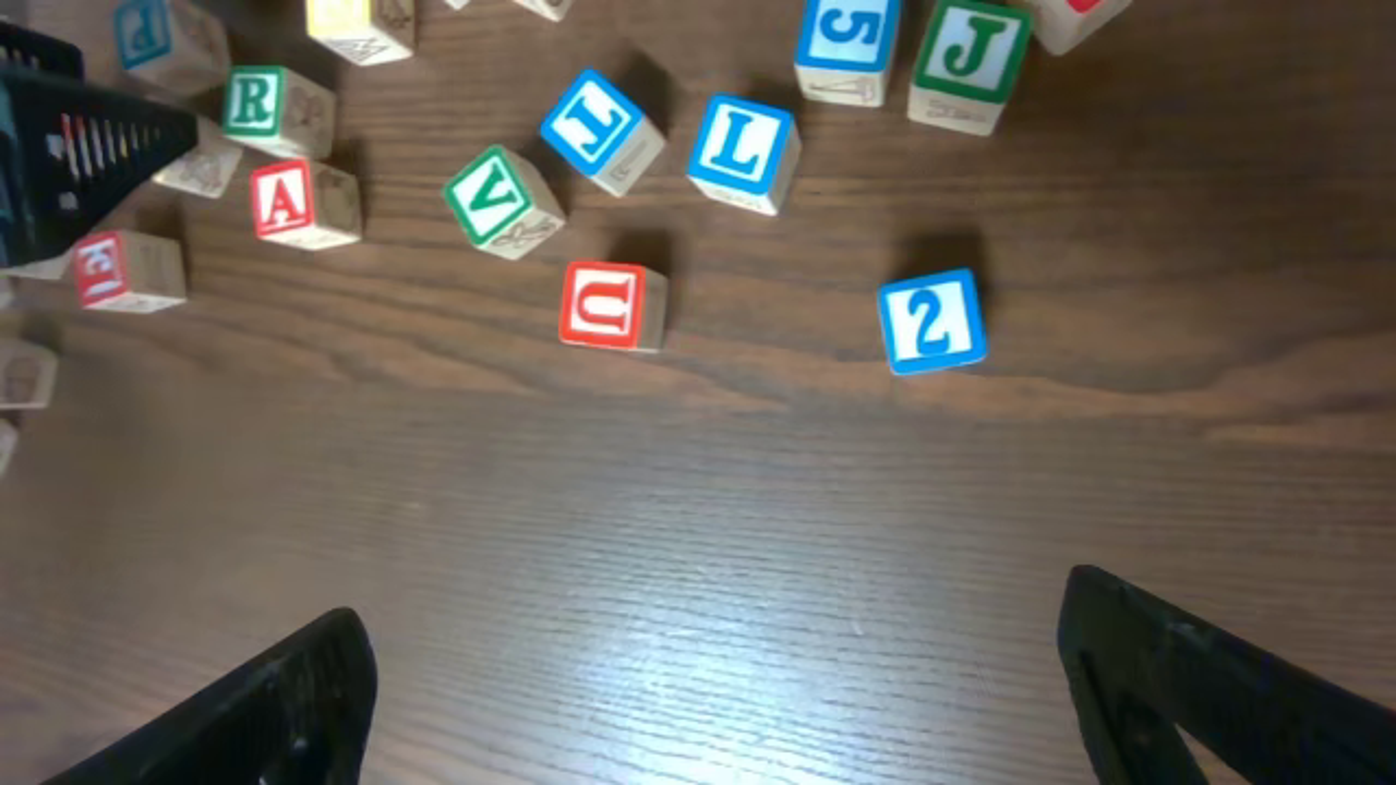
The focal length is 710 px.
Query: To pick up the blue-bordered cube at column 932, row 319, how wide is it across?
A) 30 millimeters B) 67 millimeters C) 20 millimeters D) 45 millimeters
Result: A) 30 millimeters
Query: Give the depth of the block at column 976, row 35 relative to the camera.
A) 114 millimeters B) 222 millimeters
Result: B) 222 millimeters
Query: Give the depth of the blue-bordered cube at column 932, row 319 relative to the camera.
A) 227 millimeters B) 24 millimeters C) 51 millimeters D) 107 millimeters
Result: A) 227 millimeters
